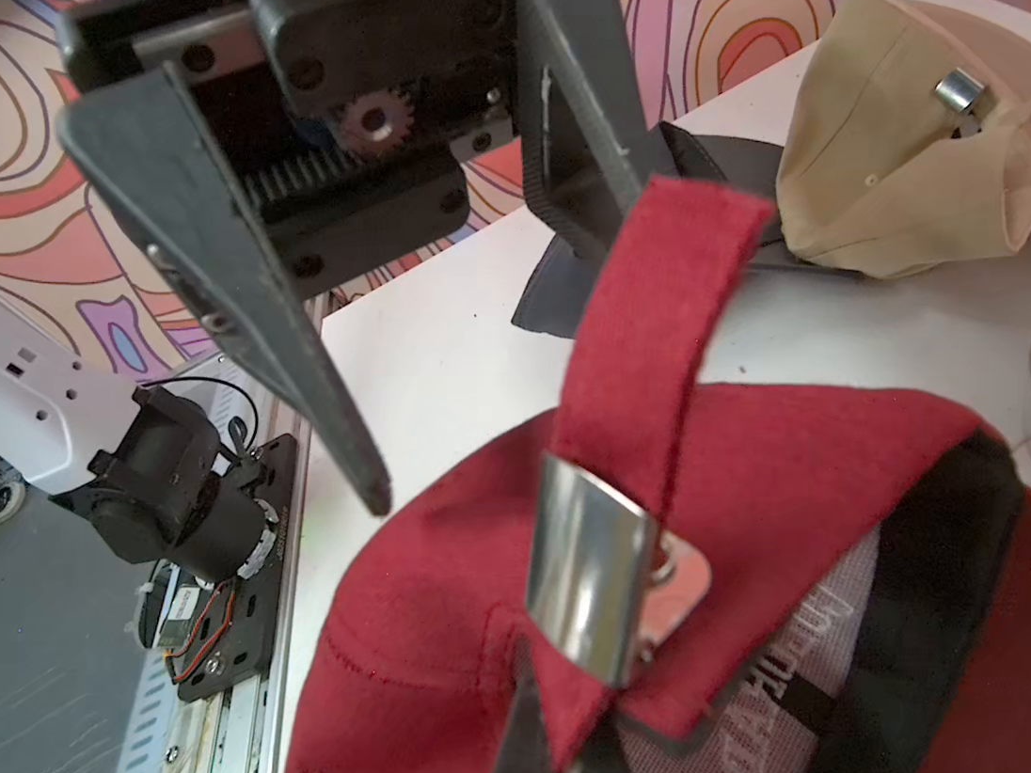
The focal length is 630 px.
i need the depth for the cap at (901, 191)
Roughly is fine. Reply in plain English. Relative to the camera, the cap at (901, 191) sits at a depth of 35 centimeters.
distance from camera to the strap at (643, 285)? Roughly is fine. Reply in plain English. The distance from the camera to the strap at (643, 285) is 8 centimeters.
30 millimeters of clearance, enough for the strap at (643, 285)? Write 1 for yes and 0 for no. 1
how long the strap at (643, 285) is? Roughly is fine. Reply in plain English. The longest visible dimension of the strap at (643, 285) is 4 centimeters.
